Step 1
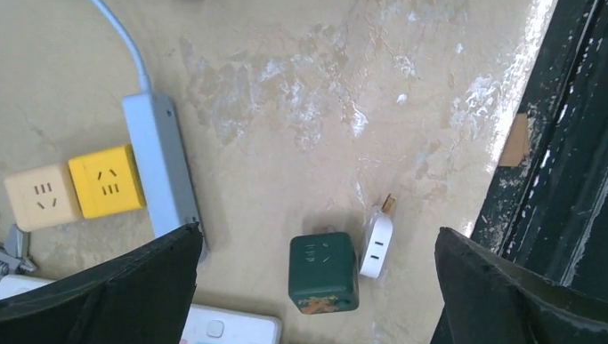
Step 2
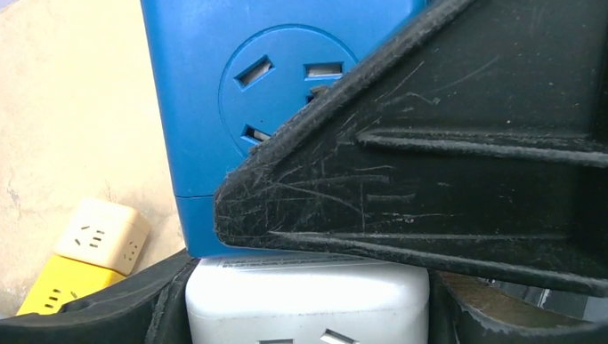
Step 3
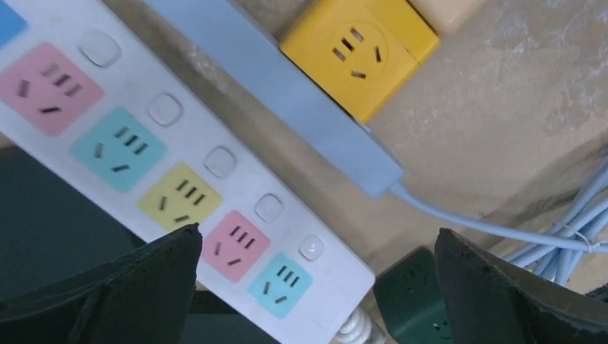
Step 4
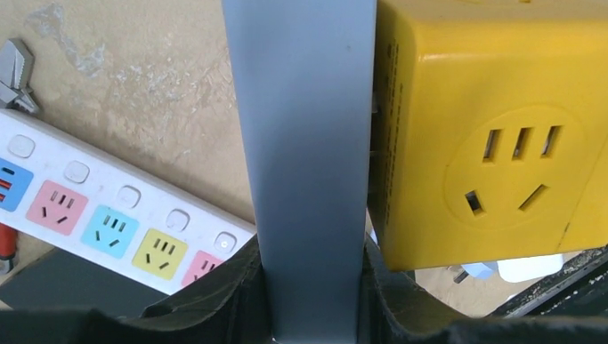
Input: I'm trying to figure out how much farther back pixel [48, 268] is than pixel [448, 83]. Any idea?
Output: 12.4in.
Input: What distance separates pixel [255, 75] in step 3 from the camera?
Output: 7.7in.
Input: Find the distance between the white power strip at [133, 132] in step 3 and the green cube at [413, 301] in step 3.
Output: 8.3in.
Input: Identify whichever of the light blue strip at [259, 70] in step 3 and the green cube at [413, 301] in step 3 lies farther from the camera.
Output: The green cube.
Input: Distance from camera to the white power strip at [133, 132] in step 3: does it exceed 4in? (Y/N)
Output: Y.
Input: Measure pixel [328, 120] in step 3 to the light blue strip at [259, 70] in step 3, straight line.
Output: 1.7in.
